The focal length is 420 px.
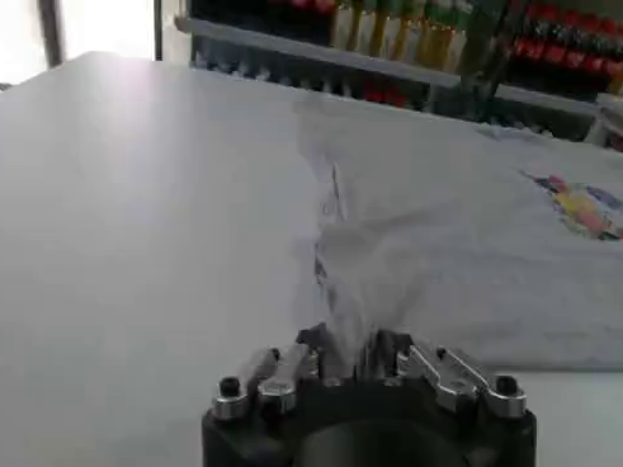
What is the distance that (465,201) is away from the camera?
1.337 feet

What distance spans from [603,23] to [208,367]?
1.710 m

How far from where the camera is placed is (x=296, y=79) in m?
1.450

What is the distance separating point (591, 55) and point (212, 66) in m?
1.237

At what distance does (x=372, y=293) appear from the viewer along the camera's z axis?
265 millimetres

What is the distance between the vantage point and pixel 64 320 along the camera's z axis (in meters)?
0.213

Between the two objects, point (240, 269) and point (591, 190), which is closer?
point (240, 269)

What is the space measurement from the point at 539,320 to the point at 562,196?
26.0cm

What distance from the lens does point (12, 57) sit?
1.909 m

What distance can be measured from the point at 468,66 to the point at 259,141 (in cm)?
109.6

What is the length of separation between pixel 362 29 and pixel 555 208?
3.347 feet

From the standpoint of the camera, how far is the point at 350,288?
26.2 cm

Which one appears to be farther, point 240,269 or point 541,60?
point 541,60

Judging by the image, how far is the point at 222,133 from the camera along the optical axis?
44.1cm

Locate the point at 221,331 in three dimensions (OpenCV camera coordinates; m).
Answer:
(-0.048, 0.052, 0.225)

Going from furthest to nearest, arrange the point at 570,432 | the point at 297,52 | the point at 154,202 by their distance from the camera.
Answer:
the point at 297,52 → the point at 154,202 → the point at 570,432

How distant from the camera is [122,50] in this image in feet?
6.123

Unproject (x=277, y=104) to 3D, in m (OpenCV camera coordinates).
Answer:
(-0.044, -0.167, 0.548)

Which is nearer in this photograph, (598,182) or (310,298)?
(310,298)

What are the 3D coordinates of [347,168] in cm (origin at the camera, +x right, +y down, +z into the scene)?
(3.6, -6.6, 42.3)

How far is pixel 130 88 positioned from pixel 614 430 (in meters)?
0.544

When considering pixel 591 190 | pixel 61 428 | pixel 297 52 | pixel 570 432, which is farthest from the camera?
pixel 297 52

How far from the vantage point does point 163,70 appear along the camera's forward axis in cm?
57.9
